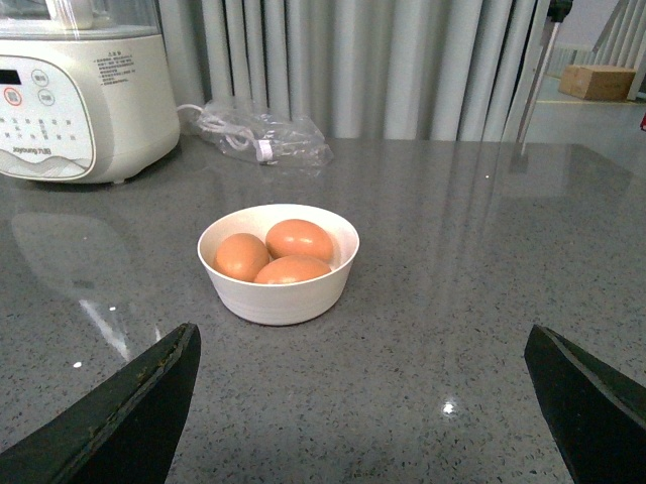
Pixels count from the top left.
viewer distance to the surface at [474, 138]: 70.0 cm.
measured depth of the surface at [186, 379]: 9.2 cm.
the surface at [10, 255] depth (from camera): 36.0 cm.
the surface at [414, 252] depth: 37.3 cm.
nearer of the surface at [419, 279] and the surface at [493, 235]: The surface at [419, 279].
